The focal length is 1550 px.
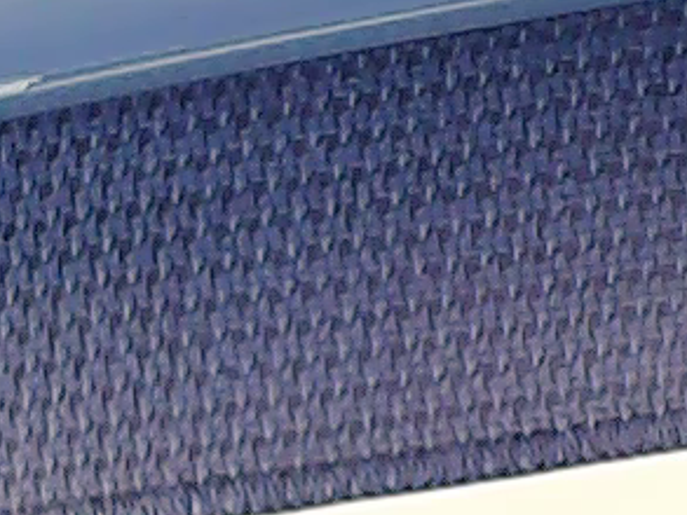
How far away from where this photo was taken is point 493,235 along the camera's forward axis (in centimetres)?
33.0

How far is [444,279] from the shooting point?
1.090 ft

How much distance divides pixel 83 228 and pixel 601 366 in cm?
11.7

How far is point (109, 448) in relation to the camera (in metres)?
0.34

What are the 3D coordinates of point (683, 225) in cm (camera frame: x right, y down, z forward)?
(7.3, -0.7, 32.6)

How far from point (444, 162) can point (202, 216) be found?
0.05m

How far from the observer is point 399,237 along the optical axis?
0.33 m

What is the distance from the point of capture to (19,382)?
346 mm

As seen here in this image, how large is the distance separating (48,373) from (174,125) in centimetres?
6.2

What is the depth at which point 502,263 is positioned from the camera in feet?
1.08

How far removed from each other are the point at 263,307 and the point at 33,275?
0.05 metres

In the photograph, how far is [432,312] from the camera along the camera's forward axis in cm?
33.3

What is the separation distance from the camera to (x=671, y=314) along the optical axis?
32.7 cm

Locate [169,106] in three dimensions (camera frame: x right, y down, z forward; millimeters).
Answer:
(-37, -33, 337)

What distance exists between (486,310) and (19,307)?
10.3 centimetres

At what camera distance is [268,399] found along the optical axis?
0.34 metres

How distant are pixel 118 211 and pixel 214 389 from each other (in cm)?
4.4

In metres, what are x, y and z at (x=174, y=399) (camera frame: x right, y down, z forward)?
(-0.037, 0.031, 0.342)
